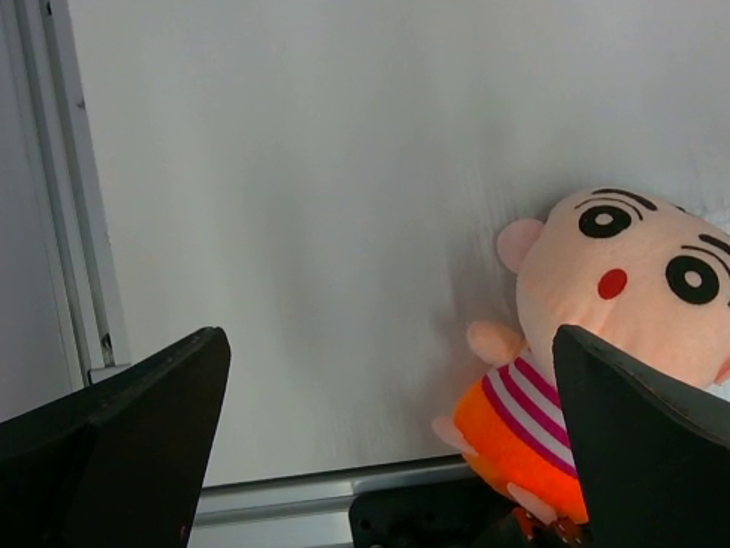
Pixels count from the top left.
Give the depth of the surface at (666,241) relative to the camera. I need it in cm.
25.2 centimeters.
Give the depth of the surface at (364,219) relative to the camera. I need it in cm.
35.7 centimeters.
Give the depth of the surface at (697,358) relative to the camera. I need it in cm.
24.6 centimeters.
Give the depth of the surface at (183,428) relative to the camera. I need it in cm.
11.9 centimeters.
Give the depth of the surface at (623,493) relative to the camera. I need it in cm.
10.3 centimeters.
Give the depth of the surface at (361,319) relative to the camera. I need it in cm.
36.1 centimeters.
